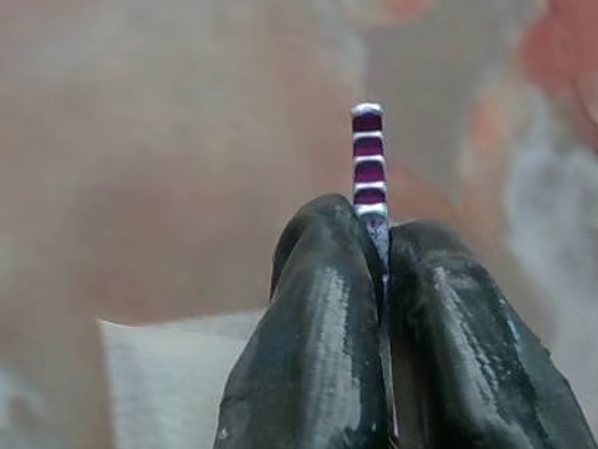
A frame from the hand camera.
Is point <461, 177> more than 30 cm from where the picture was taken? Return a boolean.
False
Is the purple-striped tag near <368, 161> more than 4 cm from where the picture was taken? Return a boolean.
True
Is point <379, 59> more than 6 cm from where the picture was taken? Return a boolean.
True
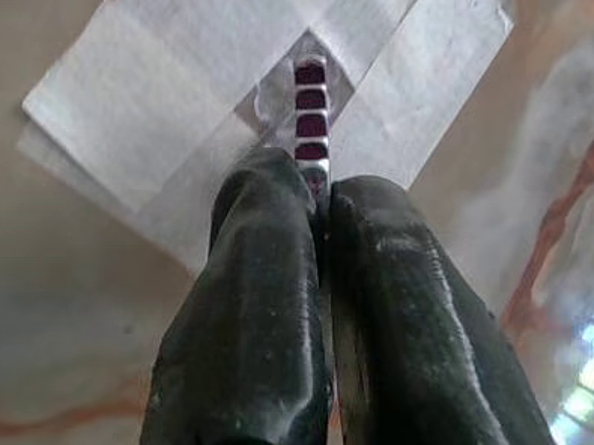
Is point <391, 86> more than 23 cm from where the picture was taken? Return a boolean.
False
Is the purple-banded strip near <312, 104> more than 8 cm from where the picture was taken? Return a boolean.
True
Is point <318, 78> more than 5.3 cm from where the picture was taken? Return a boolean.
True
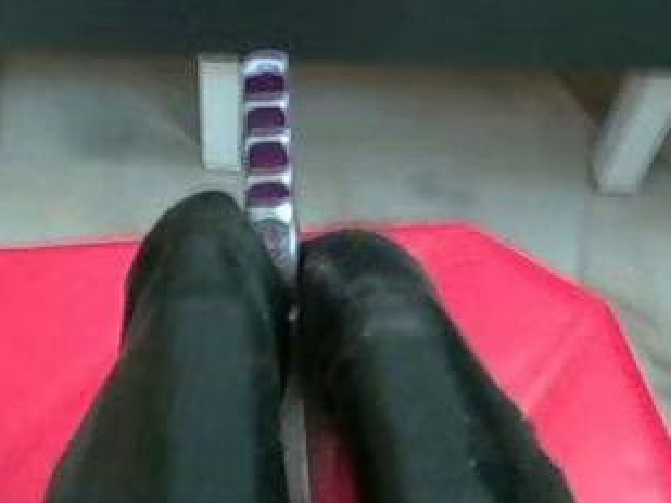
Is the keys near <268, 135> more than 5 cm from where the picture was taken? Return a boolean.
True
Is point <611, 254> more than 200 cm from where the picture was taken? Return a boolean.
False
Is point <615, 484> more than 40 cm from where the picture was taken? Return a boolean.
False
